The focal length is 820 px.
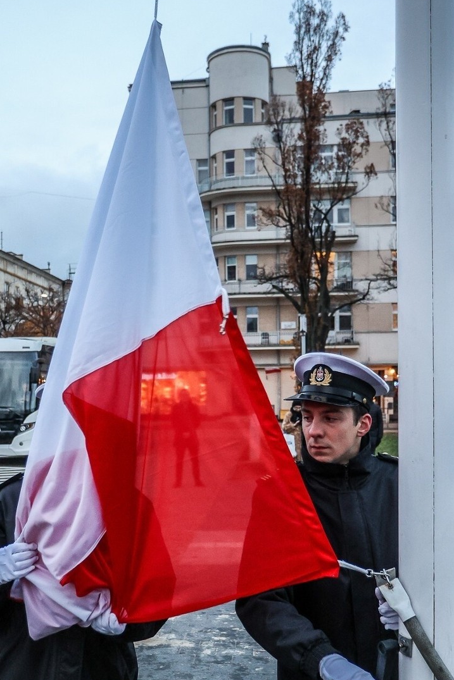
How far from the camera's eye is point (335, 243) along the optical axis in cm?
4941

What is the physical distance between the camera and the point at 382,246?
5051 centimetres

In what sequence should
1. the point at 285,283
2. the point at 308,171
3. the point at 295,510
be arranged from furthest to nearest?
the point at 285,283, the point at 308,171, the point at 295,510

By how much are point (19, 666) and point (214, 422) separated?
995 millimetres

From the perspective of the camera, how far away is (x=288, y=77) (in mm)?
52875

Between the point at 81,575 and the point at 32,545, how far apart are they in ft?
0.71

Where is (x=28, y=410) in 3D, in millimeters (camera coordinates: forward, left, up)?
(22670, 5531, -1954)

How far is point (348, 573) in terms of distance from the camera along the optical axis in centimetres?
263

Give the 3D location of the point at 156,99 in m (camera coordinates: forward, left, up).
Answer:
(2.66, 0.23, 0.79)

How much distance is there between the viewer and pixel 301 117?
2343 cm

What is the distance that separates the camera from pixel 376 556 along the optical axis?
2606 millimetres

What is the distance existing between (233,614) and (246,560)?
4.68m

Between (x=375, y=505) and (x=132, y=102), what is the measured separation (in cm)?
155

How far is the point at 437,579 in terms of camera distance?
1.99 metres

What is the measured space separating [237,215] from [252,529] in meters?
49.5

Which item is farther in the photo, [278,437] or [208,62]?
[208,62]

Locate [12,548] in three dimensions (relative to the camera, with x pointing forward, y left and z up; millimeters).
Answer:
(2518, 661, -641)

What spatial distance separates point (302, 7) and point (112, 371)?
860 inches

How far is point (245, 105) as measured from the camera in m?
51.4

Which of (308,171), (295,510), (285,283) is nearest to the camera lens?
(295,510)

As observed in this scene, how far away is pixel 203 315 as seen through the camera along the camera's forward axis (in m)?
2.50

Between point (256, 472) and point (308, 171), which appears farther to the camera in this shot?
point (308, 171)

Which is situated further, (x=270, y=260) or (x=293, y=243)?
(x=270, y=260)
